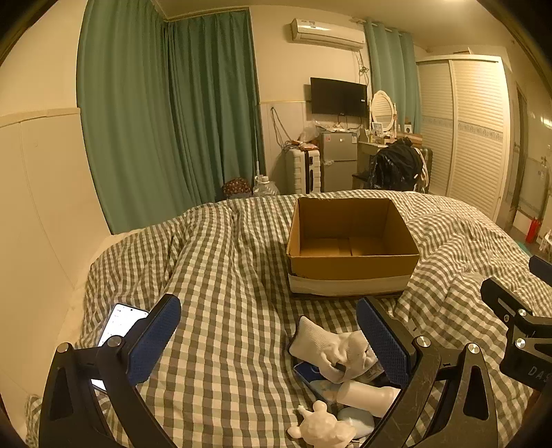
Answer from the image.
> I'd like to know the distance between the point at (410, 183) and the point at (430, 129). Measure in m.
I get 1.75m.
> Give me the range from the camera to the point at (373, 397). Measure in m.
0.17m from the camera.
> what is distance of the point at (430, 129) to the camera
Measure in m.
Close to 2.00m.
